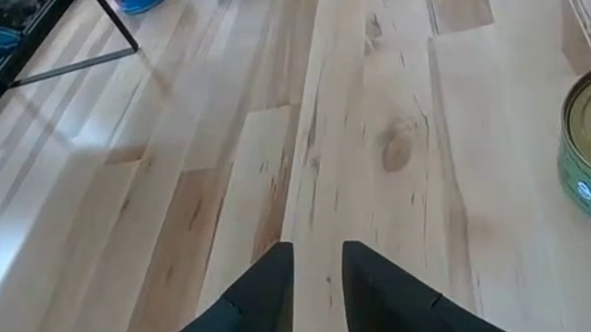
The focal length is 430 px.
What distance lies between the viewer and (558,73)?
0.248 m

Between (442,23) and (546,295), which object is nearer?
(546,295)

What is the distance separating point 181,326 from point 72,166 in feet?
0.685

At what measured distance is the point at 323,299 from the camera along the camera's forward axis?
210 millimetres

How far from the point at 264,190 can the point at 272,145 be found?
38 mm

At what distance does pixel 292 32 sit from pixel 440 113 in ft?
0.550

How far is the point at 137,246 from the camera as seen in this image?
0.909 ft

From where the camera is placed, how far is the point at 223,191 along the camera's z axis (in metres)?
0.281

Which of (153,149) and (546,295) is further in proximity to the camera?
(153,149)

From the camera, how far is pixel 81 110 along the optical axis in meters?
0.422

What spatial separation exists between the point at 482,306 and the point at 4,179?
16.19 inches

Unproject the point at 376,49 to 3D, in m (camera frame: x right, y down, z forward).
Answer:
(0.059, -0.084, 0.319)

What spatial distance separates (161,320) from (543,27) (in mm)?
291

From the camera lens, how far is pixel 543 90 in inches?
9.61

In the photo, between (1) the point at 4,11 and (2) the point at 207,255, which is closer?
(2) the point at 207,255

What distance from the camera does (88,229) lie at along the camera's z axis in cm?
30.5

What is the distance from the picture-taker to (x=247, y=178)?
0.923 feet

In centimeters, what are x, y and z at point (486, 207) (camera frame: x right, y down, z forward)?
(9.3, 2.1, 21.1)

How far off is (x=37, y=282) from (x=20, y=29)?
1.474 ft

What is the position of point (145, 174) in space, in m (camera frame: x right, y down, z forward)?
(-0.114, 0.007, 0.322)

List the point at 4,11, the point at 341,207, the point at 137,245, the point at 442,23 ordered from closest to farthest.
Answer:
the point at 341,207, the point at 137,245, the point at 442,23, the point at 4,11

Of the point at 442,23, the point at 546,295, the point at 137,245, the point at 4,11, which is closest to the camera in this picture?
the point at 546,295

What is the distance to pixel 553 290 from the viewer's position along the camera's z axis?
17.8cm
